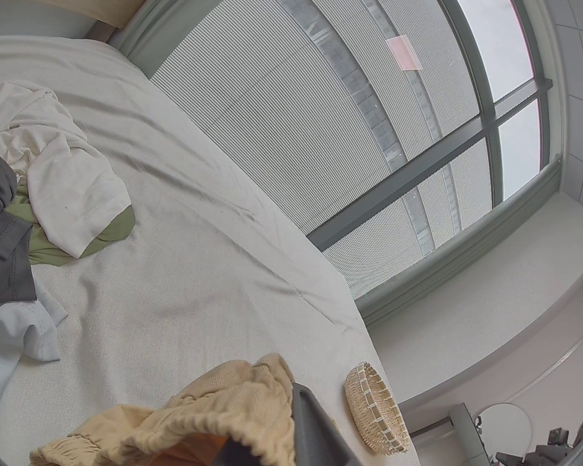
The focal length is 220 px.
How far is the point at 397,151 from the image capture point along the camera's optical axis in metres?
1.355

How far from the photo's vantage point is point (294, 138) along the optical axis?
3.916 ft

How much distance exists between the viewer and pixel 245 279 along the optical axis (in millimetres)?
444

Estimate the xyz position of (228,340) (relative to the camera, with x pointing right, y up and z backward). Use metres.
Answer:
(-0.094, -0.159, -0.298)

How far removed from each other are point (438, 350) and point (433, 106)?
1.795m

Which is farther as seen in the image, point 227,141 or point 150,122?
point 227,141

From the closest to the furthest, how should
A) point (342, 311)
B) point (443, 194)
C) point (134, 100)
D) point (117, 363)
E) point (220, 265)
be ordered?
1. point (117, 363)
2. point (220, 265)
3. point (134, 100)
4. point (342, 311)
5. point (443, 194)

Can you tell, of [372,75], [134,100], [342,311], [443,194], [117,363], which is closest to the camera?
[117,363]

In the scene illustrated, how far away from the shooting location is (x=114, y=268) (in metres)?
0.216

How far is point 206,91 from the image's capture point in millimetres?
964

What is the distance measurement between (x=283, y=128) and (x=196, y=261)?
101.2 centimetres

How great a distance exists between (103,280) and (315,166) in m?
1.247

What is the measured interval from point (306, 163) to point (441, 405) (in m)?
2.490

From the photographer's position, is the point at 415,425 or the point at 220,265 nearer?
the point at 220,265

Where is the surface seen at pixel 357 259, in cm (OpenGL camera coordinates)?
(49.3, -19.1, -162.9)

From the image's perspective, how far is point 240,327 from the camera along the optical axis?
1.109 ft

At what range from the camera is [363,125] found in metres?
1.231

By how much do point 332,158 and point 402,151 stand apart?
0.491 meters

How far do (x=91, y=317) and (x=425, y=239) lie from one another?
77.33 inches

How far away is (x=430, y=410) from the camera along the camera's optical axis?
1542 millimetres

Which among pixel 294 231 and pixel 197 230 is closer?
pixel 197 230

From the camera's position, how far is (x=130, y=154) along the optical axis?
36.6 cm

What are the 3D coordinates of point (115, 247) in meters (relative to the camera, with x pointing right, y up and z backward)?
(-0.225, -0.010, -0.236)
